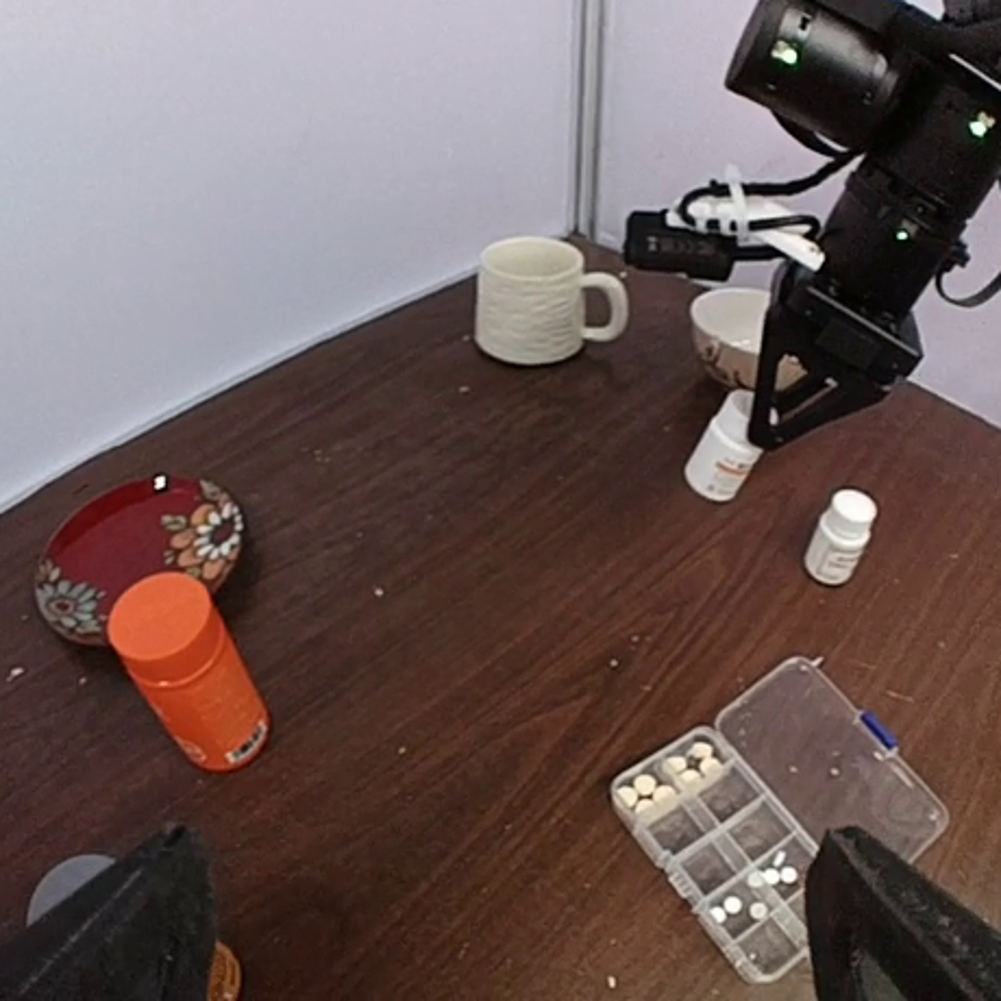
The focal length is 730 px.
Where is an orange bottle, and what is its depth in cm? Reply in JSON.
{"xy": [168, 632], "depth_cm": 29.7}
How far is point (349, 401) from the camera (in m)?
0.604
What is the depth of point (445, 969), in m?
0.286
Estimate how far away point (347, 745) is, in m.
0.373
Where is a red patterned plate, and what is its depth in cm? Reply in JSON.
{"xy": [159, 523], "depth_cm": 48.7}
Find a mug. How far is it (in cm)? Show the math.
Position in the image: (532, 310)
Edges: (477, 301), (627, 301)
Apparent size = 627 - 477 = 150 px
Actual size: about 13.0 cm
Depth = focal length * actual size / apparent size = 730 * 13.0 / 150 = 63.3 cm
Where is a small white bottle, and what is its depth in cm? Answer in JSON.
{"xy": [841, 542], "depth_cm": 42.6}
